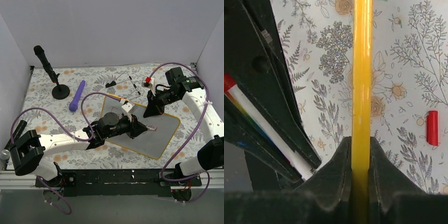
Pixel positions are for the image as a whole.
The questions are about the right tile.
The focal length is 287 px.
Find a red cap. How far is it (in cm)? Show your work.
Position in the image: (432, 128)
Endpoints: (432, 110), (432, 145)
Size in pixels = 145 - 110 = 35 px
True size ≈ 4.1 cm
Depth = focal length * true size / size in pixels = 287 * 4.1 / 35 = 33.6 cm
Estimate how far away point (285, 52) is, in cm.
43.1
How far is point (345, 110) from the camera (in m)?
0.393
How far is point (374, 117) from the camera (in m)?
0.377
